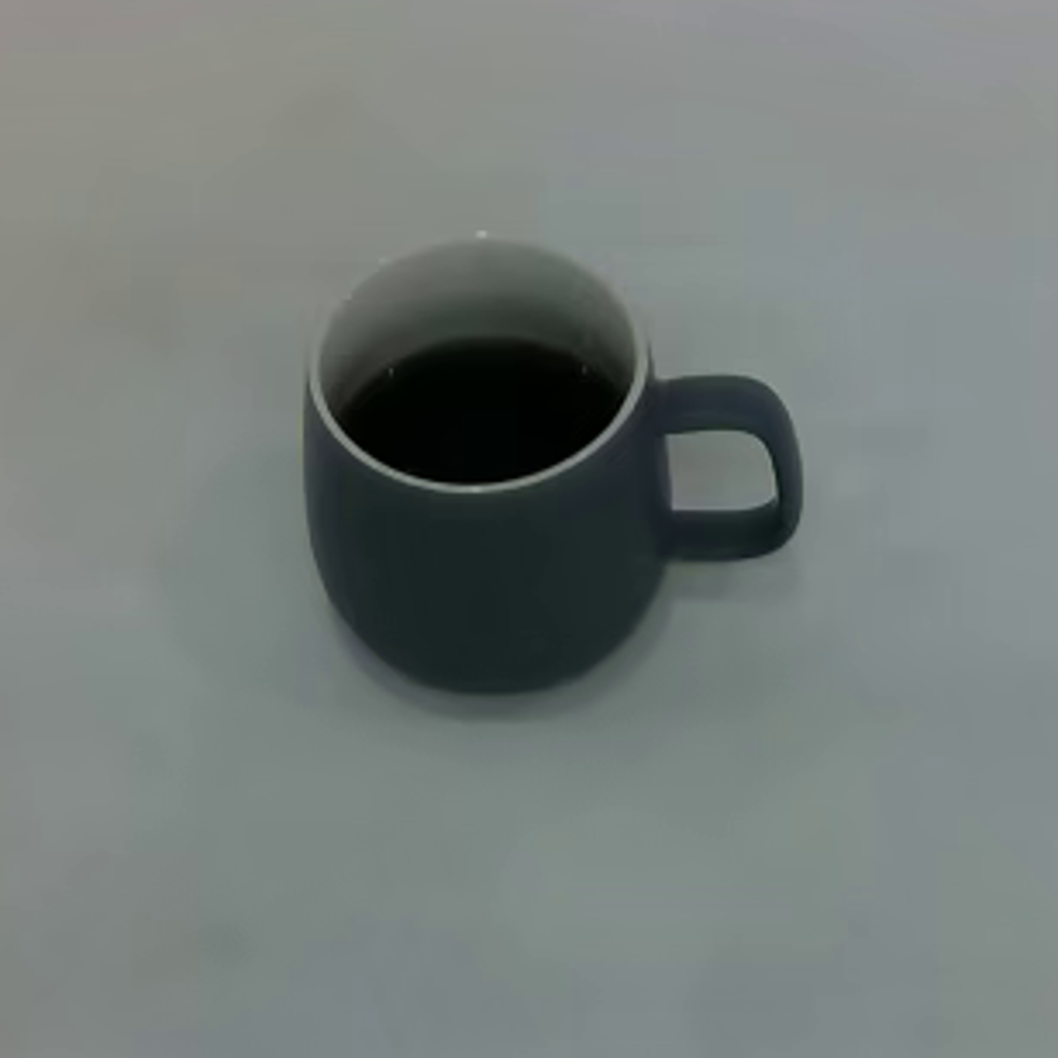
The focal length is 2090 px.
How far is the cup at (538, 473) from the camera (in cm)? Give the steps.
Physical size: about 11.1 cm
Endpoints: (404, 259), (633, 624)
Apparent size = sqrt((633 - 404)^2 + (624 - 259)^2) = 431 px
Distance = focal length * physical size / apparent size = 2090 * 11.1 / 431 = 53.8 cm
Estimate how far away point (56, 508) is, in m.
0.599
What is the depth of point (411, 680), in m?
0.571
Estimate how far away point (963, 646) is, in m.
0.584
